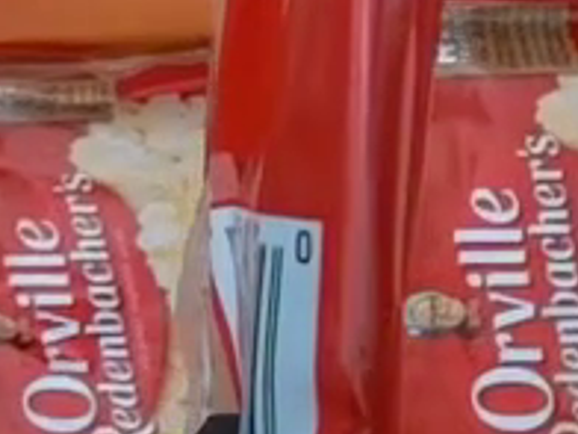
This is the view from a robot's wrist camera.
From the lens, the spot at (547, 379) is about 0.211 m away.
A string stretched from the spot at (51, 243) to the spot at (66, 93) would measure 0.035 m.
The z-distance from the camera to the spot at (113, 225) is 0.222 m.
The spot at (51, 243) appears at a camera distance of 0.222 m.
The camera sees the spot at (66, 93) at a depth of 0.222 m.
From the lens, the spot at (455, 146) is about 0.214 m away.
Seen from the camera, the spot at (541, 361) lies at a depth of 0.211 m.
